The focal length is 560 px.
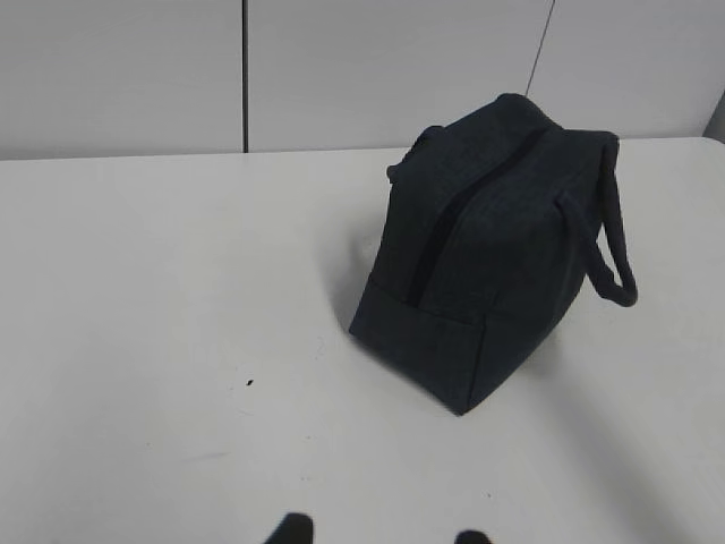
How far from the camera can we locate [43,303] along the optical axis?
0.49 metres

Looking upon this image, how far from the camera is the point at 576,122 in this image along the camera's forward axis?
0.88 meters

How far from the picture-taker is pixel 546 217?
0.37m

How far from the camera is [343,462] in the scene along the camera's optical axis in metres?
0.41

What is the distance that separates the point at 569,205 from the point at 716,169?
25.38 inches

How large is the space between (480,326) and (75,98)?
52.4cm

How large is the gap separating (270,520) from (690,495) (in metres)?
0.31

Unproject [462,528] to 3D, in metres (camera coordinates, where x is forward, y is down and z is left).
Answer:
(0.383, 0.187, -0.068)

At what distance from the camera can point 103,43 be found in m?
0.61

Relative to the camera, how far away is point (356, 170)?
73.4 cm

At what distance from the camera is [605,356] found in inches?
20.81

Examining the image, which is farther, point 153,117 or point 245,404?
point 153,117

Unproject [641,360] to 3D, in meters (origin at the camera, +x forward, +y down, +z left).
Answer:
(0.529, 0.101, -0.263)

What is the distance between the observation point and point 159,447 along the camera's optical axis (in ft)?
1.32

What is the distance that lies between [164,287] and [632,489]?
42.8cm

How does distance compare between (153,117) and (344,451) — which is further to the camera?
(153,117)

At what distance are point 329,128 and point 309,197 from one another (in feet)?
0.45

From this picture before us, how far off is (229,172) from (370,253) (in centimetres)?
22.0

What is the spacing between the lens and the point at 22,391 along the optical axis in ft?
1.39

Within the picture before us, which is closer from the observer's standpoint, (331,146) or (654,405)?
(654,405)

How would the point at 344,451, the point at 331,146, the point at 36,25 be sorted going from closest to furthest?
the point at 344,451 → the point at 36,25 → the point at 331,146

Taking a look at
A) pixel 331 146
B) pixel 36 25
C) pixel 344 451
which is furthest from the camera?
pixel 331 146

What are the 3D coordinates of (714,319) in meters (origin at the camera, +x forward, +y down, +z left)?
(0.588, 0.068, -0.367)
